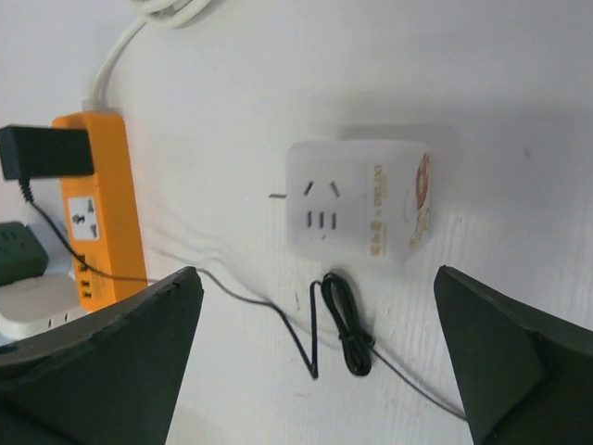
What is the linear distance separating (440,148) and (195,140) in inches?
6.80

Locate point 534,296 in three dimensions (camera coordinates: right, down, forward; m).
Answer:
(0.119, 0.037, 0.191)

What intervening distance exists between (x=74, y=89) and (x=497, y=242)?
1.162ft

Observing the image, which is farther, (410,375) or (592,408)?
(410,375)

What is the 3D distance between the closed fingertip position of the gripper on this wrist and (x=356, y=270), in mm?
96

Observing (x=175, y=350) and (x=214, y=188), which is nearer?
(x=175, y=350)

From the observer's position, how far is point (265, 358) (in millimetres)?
290

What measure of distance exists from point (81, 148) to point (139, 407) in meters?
0.251

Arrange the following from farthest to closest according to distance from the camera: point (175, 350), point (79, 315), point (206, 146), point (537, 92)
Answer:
point (79, 315)
point (206, 146)
point (537, 92)
point (175, 350)

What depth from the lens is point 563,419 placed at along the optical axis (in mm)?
68

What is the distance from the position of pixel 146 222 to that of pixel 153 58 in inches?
4.94

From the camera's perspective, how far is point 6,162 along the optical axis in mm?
273

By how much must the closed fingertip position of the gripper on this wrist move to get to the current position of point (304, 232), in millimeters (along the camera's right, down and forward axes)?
(-5, -15, 39)

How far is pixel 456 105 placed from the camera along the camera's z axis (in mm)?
198

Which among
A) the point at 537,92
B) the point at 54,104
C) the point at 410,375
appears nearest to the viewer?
the point at 537,92

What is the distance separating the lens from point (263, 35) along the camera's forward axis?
250mm

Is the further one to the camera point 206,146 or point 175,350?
point 206,146

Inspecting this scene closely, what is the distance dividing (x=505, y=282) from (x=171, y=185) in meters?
0.239

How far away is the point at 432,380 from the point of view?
0.226 metres

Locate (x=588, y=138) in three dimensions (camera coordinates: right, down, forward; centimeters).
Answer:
(13.1, -3.8, 17.0)

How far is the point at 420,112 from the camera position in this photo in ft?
0.681

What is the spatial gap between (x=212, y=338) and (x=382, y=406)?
0.139 meters

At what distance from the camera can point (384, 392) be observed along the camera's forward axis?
24.3 cm

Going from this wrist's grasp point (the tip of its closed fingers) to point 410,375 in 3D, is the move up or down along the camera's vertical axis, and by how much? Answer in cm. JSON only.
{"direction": "down", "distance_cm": 7.2}

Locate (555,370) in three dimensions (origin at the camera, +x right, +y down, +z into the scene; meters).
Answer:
(0.048, 0.028, 0.071)

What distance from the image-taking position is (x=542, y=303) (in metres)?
0.190

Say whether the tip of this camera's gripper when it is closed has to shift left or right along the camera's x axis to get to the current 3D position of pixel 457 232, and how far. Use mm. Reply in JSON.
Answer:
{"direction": "right", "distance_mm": 76}
